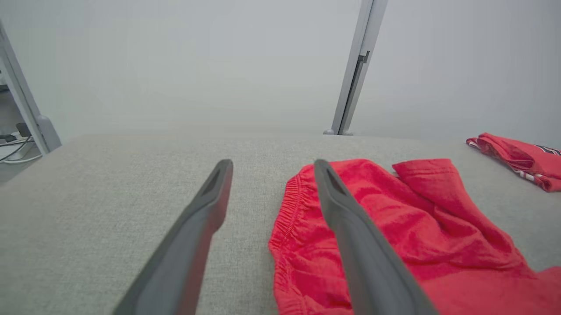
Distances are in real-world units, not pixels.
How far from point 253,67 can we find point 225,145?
35.9 cm

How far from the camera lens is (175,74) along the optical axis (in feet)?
2.106

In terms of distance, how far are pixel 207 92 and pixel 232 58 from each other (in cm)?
13.0

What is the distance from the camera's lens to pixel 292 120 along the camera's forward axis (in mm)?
744

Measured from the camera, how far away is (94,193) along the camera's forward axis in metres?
0.258

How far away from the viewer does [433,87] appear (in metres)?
0.702

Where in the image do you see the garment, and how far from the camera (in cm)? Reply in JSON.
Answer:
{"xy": [394, 231], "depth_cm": 20.9}

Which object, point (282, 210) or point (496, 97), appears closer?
point (282, 210)

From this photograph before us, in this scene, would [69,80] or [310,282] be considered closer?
[310,282]

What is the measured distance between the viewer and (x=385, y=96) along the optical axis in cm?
71.3

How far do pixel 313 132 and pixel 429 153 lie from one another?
415mm

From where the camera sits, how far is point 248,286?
18.0 cm

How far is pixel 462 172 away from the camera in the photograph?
13.70 inches

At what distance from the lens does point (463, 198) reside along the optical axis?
0.227 metres

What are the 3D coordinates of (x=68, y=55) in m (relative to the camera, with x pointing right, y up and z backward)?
(-0.614, 0.280, -0.595)

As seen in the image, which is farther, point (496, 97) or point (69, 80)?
point (496, 97)

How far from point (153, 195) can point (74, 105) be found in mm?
697

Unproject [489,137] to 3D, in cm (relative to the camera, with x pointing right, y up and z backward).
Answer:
(44.3, 3.0, -44.0)
